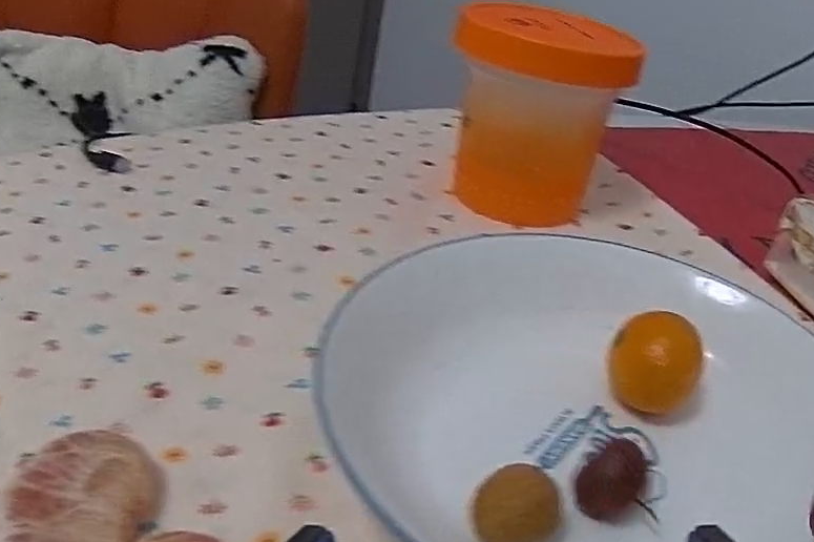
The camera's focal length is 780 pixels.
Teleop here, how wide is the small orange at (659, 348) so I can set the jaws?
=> 3.6 cm
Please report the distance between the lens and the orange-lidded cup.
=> 37.3 cm
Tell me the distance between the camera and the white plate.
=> 29.9 cm
